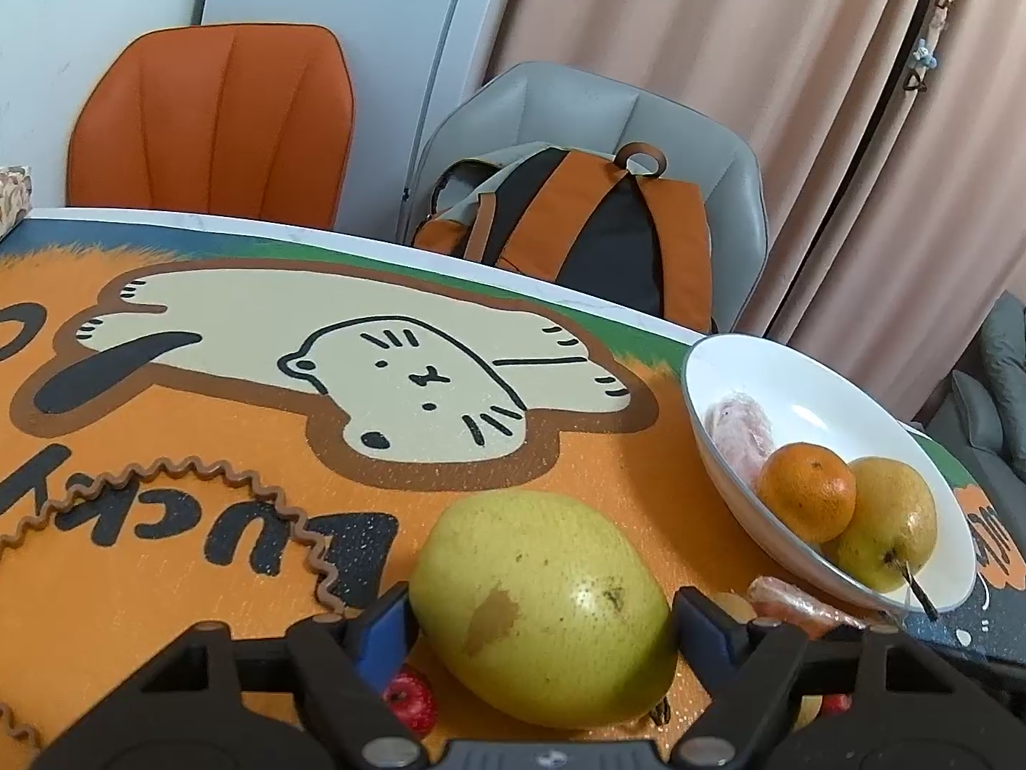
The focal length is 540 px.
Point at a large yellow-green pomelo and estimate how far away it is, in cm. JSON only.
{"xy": [544, 609], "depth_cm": 11.4}
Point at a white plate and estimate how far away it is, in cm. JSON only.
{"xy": [794, 385], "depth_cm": 32.1}
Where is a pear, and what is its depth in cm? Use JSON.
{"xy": [888, 523], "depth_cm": 18.7}
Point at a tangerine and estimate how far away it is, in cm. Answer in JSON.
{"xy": [808, 490], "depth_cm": 19.2}
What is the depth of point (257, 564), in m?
0.158
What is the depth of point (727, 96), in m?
1.053
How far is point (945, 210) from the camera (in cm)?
114.7
